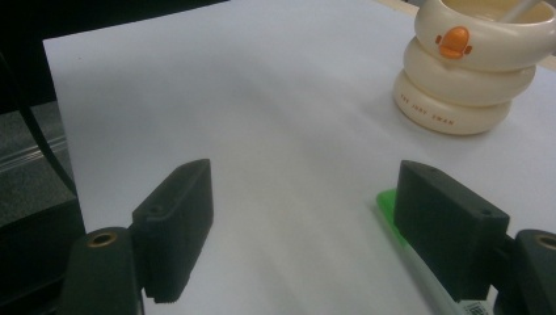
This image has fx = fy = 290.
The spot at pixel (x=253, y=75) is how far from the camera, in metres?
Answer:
0.338 m
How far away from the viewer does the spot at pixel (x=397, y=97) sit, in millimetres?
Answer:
281 mm
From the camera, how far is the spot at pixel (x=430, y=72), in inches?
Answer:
9.2 in
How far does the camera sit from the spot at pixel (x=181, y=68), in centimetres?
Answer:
34.9 cm
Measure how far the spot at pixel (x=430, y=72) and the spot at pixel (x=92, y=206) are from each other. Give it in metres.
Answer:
0.290 m
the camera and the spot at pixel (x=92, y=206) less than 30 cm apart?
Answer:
yes
